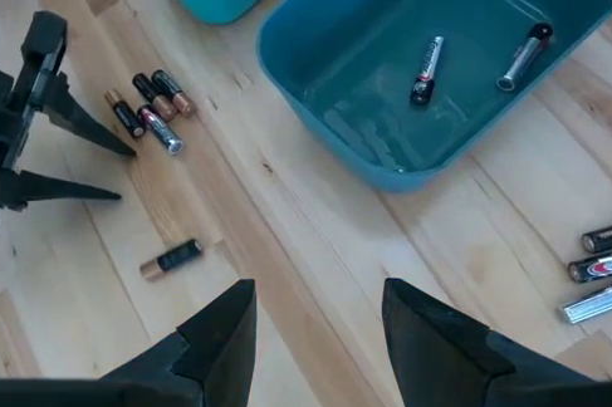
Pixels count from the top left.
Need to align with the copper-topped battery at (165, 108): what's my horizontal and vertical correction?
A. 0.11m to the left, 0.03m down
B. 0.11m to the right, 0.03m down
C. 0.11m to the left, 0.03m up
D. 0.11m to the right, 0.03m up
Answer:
C
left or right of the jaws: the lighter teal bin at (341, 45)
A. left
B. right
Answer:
B
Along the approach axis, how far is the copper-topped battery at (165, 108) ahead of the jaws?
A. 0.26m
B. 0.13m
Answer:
A
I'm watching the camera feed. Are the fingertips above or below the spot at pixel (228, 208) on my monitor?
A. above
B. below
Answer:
B
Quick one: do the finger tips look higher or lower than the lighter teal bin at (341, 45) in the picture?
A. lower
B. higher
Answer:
A
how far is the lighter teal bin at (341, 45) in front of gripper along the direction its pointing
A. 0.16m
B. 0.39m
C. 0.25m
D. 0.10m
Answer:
C
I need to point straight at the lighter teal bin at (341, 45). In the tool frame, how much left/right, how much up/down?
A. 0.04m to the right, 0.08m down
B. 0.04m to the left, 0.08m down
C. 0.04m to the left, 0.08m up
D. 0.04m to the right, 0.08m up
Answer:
D
